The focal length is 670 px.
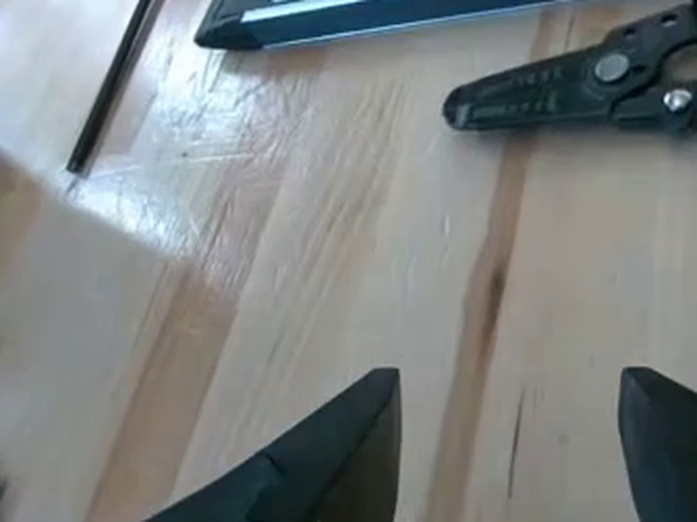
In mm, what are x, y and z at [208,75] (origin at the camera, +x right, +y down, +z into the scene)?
(-56, -76, 293)

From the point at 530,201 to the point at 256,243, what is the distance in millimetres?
93

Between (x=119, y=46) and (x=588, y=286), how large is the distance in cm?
26.4

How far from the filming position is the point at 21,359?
261 mm

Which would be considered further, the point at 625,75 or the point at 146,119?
the point at 146,119

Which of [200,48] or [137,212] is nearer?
[137,212]

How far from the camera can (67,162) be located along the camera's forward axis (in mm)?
315

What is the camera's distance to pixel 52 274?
0.910 ft

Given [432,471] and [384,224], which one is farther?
[384,224]

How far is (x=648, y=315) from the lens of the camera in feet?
0.480

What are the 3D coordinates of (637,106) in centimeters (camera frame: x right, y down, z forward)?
(7.5, -4.0, 16.6)

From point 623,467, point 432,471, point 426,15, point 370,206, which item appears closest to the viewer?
point 623,467

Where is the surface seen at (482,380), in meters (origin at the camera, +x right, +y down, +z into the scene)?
(0.033, 0.029, 0.161)

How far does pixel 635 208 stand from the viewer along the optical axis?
16.1 centimetres

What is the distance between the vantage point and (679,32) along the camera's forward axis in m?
0.169

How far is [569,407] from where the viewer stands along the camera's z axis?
0.146 m

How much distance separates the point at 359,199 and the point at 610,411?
10.4 centimetres

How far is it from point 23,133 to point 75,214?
0.281ft

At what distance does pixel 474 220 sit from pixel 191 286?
10.0 centimetres

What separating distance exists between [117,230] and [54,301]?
3.4 centimetres

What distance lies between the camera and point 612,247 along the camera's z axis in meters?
0.159

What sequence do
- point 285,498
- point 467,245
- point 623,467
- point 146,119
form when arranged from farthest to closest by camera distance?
1. point 146,119
2. point 467,245
3. point 623,467
4. point 285,498

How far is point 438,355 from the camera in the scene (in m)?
0.171
